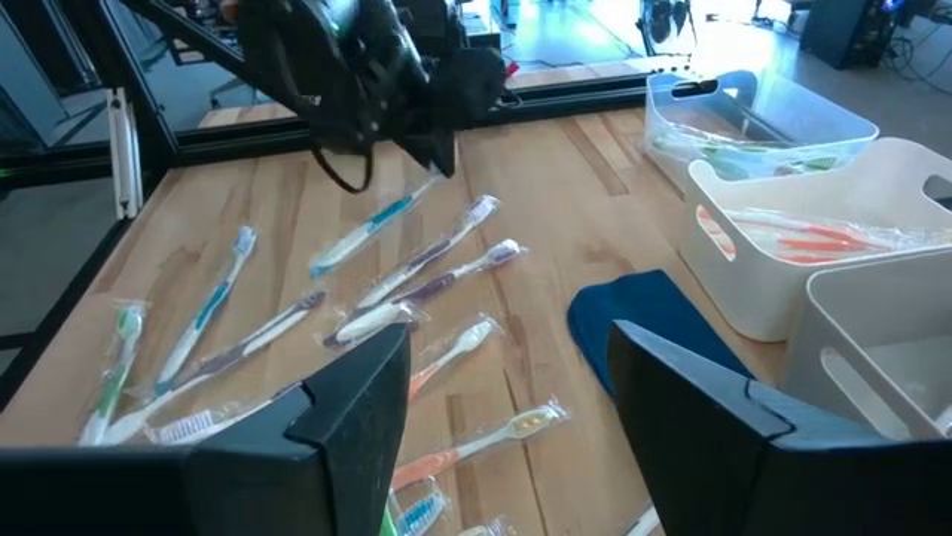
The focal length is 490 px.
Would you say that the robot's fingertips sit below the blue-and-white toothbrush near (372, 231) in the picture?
yes
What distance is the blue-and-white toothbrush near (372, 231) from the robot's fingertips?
about 39.7cm
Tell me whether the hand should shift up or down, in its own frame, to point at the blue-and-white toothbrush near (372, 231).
down
